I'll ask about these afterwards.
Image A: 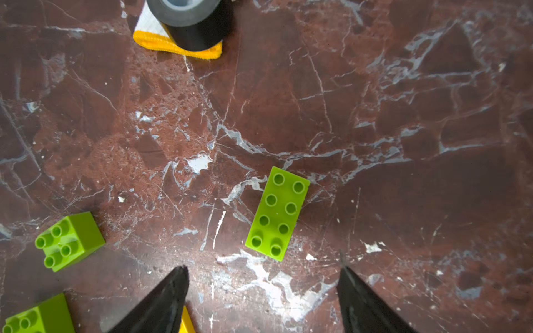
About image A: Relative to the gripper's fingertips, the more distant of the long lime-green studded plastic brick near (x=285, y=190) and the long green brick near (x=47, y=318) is the long green brick.
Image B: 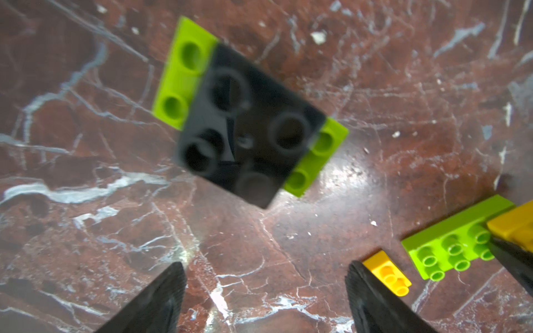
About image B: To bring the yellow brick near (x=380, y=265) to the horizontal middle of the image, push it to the left.
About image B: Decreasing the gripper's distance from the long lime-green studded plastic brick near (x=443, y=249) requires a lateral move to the right.
